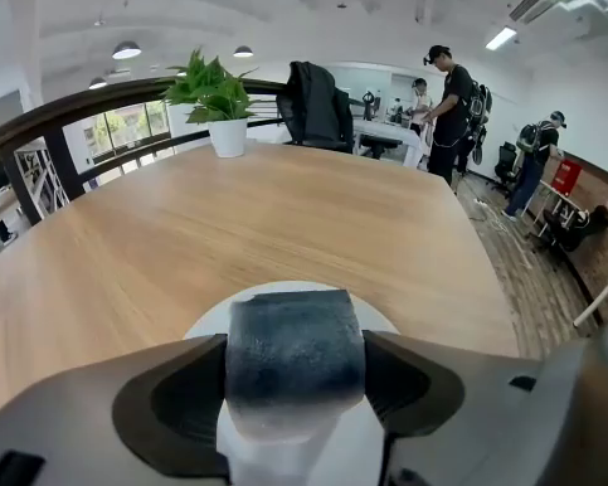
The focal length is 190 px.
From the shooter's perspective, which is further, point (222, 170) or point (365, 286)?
point (222, 170)

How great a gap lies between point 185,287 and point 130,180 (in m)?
0.420

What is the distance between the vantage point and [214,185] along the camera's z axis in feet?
1.052

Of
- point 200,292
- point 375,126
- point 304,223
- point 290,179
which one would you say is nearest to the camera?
point 200,292

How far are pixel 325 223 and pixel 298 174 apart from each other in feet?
0.605

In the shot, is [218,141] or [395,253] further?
[218,141]

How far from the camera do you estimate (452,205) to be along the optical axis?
333mm

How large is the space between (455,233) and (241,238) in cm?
30.9

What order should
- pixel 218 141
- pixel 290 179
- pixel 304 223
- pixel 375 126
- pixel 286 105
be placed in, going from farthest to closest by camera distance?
pixel 375 126 > pixel 286 105 > pixel 218 141 > pixel 290 179 > pixel 304 223

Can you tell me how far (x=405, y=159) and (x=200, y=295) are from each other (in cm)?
185.3

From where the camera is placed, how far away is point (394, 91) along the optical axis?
4.345 m

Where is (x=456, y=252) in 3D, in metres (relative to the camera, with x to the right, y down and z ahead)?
(0.204, 0.012, 0.219)

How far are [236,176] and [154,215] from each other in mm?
175

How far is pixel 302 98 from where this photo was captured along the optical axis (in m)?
1.024

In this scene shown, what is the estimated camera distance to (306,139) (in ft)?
3.633

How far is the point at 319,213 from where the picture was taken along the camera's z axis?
265mm

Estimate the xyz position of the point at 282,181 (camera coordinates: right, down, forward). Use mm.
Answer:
(-39, -114, 344)

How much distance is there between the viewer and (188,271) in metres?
0.167

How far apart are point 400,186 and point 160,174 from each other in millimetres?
552

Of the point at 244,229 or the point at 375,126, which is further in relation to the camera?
the point at 375,126

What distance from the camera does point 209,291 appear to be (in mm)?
153

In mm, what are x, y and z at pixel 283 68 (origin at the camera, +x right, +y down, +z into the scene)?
(-560, -5440, 4685)

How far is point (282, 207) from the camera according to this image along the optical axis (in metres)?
0.273
